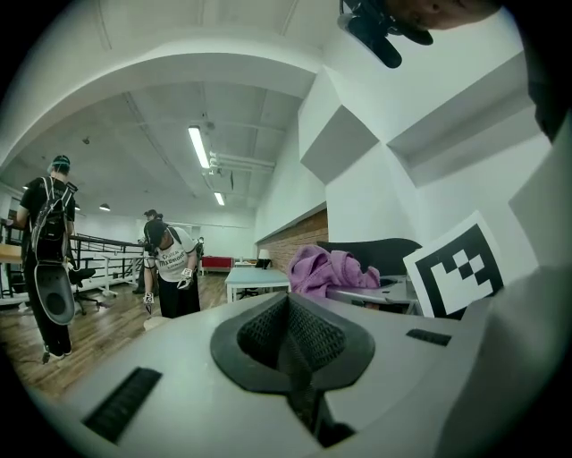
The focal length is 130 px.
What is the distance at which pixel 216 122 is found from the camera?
5.835ft

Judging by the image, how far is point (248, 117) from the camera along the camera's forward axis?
184.7cm

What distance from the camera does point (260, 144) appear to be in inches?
93.94

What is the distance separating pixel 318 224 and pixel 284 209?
0.693m

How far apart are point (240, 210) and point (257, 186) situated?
1578 millimetres

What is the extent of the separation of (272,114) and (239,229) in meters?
4.021

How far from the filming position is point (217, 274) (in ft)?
15.922

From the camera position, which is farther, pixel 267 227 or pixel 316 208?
pixel 267 227

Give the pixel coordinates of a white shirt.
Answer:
[170,267]

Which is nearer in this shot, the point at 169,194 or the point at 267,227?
the point at 267,227

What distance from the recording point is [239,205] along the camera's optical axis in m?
5.001

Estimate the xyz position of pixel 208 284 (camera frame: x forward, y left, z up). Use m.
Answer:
(3.698, 2.453, -1.788)

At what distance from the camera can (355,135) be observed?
460 mm

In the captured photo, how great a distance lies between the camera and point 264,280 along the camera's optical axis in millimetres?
1530

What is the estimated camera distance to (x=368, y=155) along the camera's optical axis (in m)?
0.477

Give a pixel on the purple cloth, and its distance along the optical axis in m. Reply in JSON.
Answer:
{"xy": [326, 267], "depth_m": 0.177}

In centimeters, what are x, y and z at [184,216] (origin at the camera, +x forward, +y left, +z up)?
(450.3, 398.2, 39.6)

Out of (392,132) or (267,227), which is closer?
(392,132)

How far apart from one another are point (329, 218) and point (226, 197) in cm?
468.4
